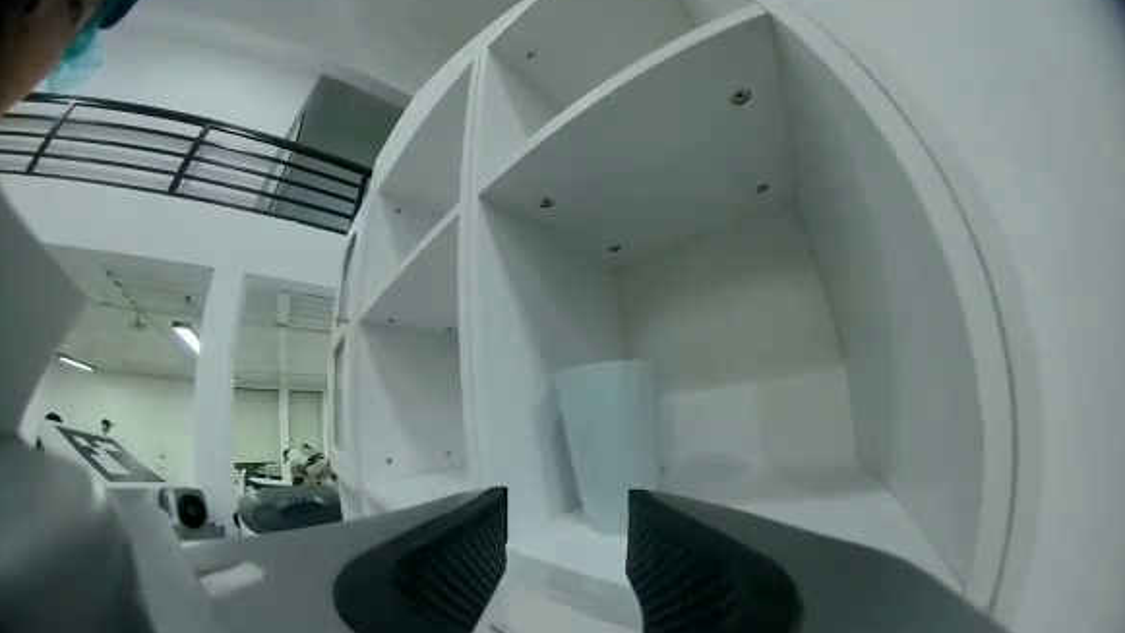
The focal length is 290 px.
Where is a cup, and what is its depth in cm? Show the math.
Location: (610, 426)
Edge pixels: (569, 454), (657, 440)
Apparent span = sqrt((657 - 569)**2 + (454 - 440)**2) = 89 px
True span ~ 6.5 cm
Distance from the camera = focal length * true span / apparent span = 290 * 6.5 / 89 = 21.2 cm
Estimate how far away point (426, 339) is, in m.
0.582
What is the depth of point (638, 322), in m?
0.388
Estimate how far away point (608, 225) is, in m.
0.304
